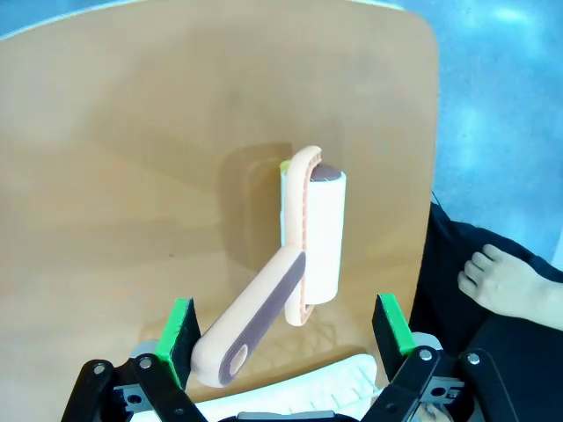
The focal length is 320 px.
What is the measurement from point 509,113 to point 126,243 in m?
1.894

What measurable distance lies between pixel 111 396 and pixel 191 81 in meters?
0.189

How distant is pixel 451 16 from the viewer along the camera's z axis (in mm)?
1054

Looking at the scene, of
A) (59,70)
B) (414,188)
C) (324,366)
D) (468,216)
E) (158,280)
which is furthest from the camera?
(468,216)

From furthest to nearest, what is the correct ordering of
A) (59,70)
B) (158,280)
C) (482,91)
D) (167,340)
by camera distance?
(482,91) → (158,280) → (59,70) → (167,340)

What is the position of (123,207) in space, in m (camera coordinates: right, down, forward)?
(-0.114, -0.006, 0.212)

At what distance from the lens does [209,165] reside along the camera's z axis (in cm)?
22.2

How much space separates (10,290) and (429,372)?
0.992 ft

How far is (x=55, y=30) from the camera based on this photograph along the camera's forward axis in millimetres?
148

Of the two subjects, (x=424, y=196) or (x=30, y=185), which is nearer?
(x=30, y=185)

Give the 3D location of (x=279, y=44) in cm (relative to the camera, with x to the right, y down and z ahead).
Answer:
(-0.1, -12.2, 20.4)

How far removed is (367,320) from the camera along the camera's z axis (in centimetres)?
33.8

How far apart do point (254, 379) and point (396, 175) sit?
0.849 feet

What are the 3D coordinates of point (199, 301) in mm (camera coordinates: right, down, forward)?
(-70, 74, 262)

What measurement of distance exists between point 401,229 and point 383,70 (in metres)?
0.154

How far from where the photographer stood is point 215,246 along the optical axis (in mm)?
247

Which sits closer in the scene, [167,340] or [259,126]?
[167,340]

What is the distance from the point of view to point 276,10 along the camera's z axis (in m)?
0.193

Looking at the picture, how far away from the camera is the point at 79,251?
0.211 meters

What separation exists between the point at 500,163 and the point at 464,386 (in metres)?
1.854

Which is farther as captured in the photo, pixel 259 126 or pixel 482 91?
pixel 482 91

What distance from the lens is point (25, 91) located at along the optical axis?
0.156m

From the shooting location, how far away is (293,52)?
0.209 metres
